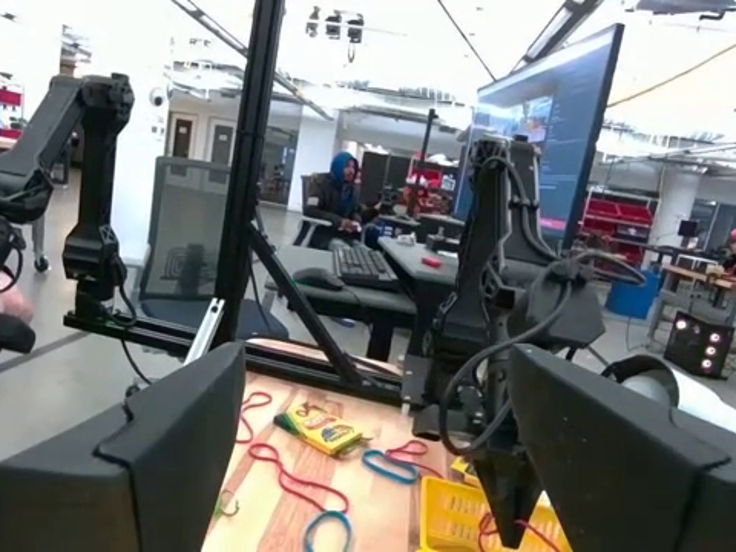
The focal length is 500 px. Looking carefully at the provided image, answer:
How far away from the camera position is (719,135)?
195.46 inches

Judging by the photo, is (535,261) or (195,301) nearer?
(535,261)

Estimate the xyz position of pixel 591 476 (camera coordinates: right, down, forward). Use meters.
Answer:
(0.035, 0.031, 0.081)

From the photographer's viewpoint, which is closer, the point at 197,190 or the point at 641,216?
the point at 197,190

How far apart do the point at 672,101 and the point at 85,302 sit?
18.136ft

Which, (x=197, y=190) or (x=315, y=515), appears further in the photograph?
(x=197, y=190)

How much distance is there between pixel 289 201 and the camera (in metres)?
4.979

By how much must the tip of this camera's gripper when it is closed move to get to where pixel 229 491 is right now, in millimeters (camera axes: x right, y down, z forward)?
(-144, 200, 388)

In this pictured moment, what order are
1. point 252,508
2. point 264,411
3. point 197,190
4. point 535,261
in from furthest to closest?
point 197,190
point 264,411
point 535,261
point 252,508

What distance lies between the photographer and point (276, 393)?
0.737 m

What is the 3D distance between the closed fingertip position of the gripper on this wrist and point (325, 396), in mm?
674

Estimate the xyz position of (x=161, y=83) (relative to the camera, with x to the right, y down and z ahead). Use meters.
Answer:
(-1.650, -1.536, 3.869)

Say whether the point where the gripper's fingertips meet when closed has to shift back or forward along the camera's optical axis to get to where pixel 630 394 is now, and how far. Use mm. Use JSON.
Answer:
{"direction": "back", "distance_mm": 27}

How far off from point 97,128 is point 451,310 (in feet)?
1.926

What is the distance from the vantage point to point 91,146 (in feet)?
2.372

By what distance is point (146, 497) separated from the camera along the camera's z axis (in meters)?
0.061

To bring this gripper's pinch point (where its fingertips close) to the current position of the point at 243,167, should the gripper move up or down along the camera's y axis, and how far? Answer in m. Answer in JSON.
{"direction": "up", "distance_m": 0.180}

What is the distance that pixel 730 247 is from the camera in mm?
5125

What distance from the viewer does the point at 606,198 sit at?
524.9 cm

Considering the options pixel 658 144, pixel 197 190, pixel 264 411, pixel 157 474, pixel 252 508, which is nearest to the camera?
pixel 157 474

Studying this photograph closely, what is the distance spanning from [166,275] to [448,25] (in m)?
3.969

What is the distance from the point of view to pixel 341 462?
23.41 inches

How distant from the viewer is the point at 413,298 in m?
1.198

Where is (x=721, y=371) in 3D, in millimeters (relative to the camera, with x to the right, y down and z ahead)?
(3068, 837, 4574)

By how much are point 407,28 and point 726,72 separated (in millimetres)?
2903

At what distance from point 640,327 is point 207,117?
5016 millimetres

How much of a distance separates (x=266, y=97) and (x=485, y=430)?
0.549m
